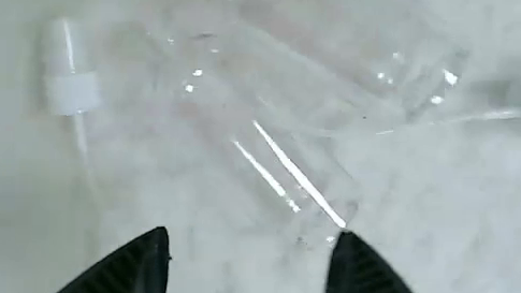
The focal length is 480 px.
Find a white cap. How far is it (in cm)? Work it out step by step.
Pixel: (71, 82)
Opposite edges: (58, 19), (77, 113)
Apparent span = √((77 − 58)² + (113 − 19)²) = 96 px
True span ≈ 4.0 cm
Depth = focal length × true span / apparent span = 480 × 4.0 / 96 = 20.0 cm
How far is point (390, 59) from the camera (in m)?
0.20
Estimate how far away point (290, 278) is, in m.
0.23
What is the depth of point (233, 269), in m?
0.23
